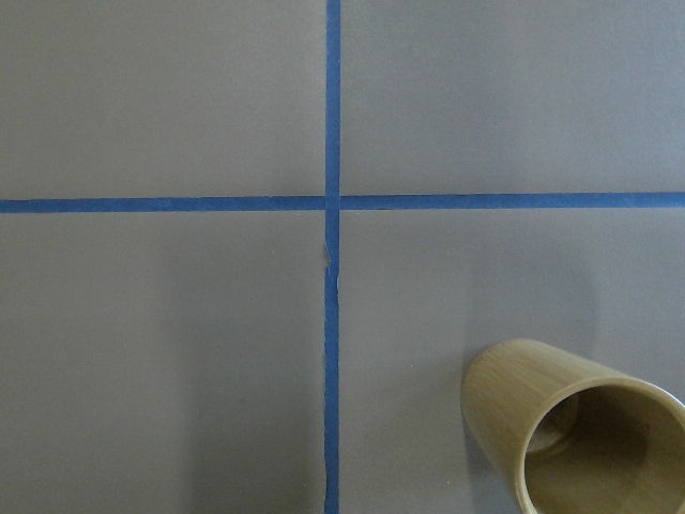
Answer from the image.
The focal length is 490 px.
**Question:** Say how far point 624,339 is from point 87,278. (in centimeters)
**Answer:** 37.8

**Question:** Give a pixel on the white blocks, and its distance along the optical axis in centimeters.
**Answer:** Not found.

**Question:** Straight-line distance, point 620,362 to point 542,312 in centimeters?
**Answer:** 6.2

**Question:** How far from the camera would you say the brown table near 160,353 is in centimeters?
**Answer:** 35.2

